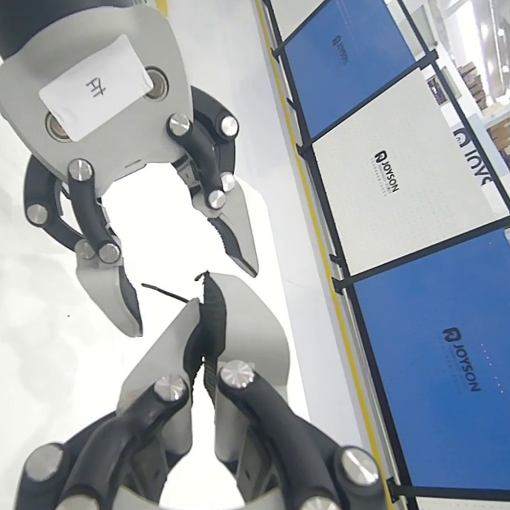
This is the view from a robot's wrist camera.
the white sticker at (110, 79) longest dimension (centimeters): 4
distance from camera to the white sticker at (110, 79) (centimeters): 12
